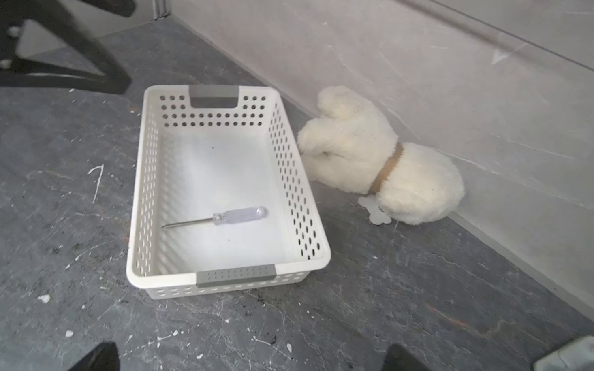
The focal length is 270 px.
- So how far is the spot at <11, 65> from the spot at <401, 227> in cm?
- It comes to 47.3cm.
- Which one's further back, the spot at <268, 13> or the spot at <414, 312>?
- It's the spot at <268, 13>.
- Do you think the spot at <416, 229> or the spot at <91, 309> is closer to the camera?
- the spot at <91, 309>
- Give the depth of the spot at <553, 315> relative to the camera. [cm]
- That's 43.0cm.
- Is the spot at <401, 227> farther from the camera than the spot at <11, 65>, or is it the other way around?
- The spot at <401, 227> is deeper.
- Could you work out the distance between the spot at <91, 309> and the spot at <553, 315> in cm?
- Estimated: 61.1cm.
- Tell me how far it is between the spot at <268, 13> and the spot at <414, 312>. [cm]
- I'd say 55.2cm.
